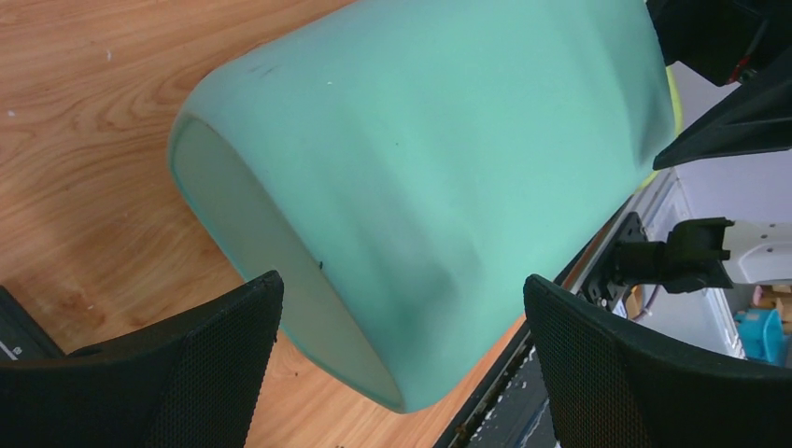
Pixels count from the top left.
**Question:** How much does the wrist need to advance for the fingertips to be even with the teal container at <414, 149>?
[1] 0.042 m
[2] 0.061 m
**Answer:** [1] 0.042 m

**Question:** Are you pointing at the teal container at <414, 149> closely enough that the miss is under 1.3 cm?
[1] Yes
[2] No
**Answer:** [2] No

